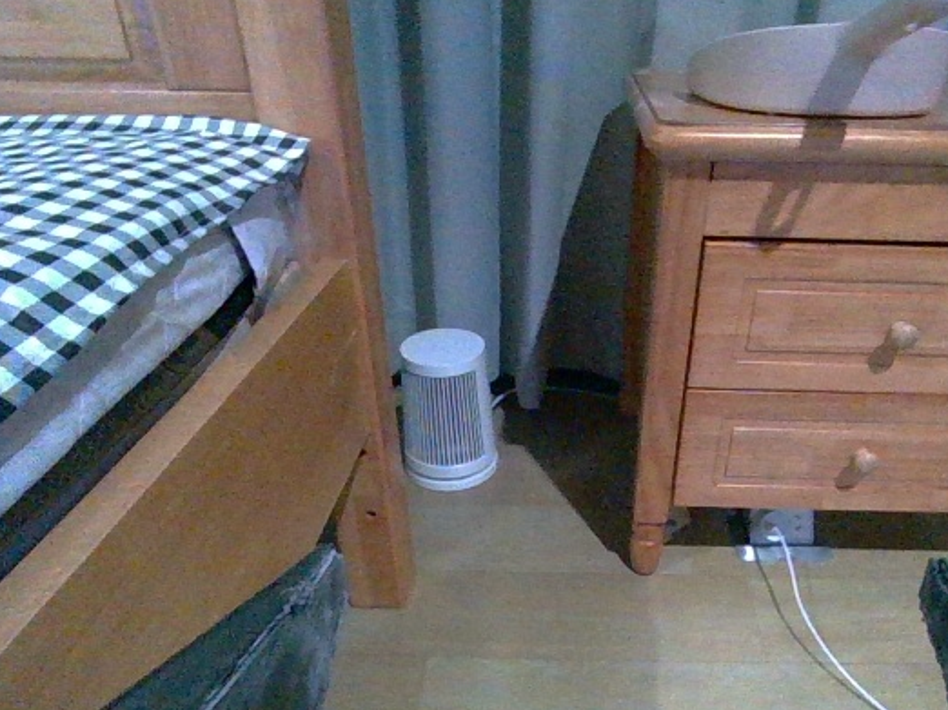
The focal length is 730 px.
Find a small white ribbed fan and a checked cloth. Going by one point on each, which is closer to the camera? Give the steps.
Small white ribbed fan: at (449, 442), depth ≈ 94.0 cm
Checked cloth: at (98, 198), depth ≈ 36.9 cm
Depths: 36.9 < 94.0
Closer: checked cloth
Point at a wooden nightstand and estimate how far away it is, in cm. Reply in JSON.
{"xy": [888, 315], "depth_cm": 67.5}
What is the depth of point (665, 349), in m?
0.70
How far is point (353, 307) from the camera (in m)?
0.59
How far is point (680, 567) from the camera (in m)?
0.87
